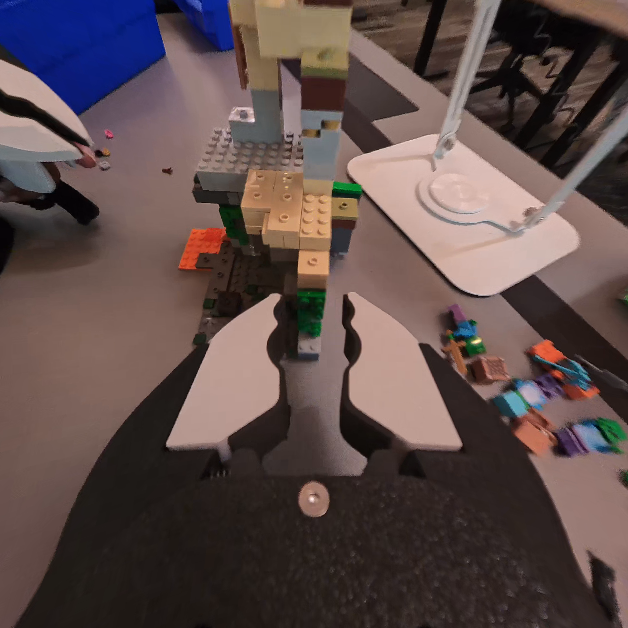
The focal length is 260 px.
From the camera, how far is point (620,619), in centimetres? 14.0 cm
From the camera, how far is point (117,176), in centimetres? 29.9 cm
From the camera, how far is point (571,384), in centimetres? 18.8 cm
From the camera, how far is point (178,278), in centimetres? 23.6 cm
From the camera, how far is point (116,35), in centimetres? 36.6 cm
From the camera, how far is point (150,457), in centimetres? 6.0 cm
